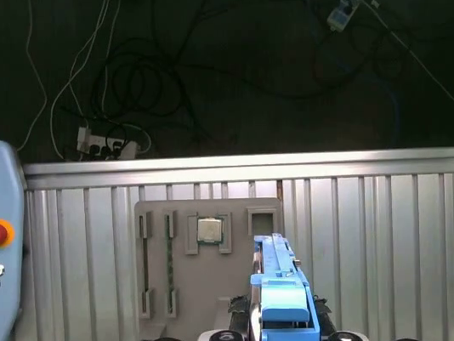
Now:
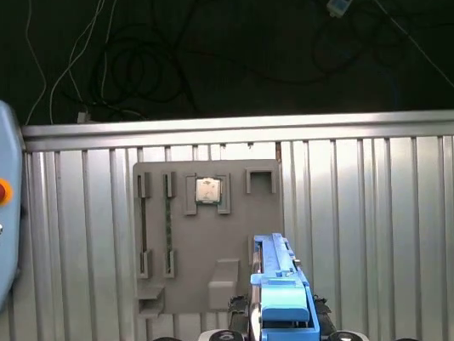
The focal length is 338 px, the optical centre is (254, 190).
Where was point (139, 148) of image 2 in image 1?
[140, 186]
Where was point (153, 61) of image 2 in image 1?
[153, 75]
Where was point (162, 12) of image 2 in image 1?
[163, 26]
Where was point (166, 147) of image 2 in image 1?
[167, 185]
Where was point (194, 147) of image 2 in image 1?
[195, 185]
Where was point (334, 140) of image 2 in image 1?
[335, 178]
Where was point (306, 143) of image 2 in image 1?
[307, 181]
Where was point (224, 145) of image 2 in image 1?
[225, 184]
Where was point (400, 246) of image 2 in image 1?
[400, 283]
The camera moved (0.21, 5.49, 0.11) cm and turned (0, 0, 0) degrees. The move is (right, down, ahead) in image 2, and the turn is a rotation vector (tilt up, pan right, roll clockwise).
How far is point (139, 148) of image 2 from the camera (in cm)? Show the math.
Same point in image 1: (140, 186)
Lens distortion: small
Corrected for the turn = (140, 186) rotated by (0, 0, 0) degrees = (140, 186)
Parallax in y = 186 − 148 = 38 px
Pixels from centre = 186 − 190 = -4 px
Depth = (focal length × move down − pixels from centre × move ahead) / parallax = (338 × 5.49 − (-4) × 0.11) / 38 = (1855.62 − (-0.44)) / 38 = 1856.06 / 38 = 48.8 cm
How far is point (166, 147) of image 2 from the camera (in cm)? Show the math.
Same point in image 1: (167, 185)
Lens distortion: small
Corrected for the turn = (167, 185) rotated by (0, 0, 0) degrees = (167, 185)
Parallax in y = 185 − 147 = 38 px
Pixels from centre = 185 − 190 = -5 px
Depth = (focal length × move down − pixels from centre × move ahead) / parallax = (338 × 5.49 − (-5) × 0.11) / 38 = (1855.62 − (-0.55)) / 38 = 1856.17 / 38 = 48.8 cm
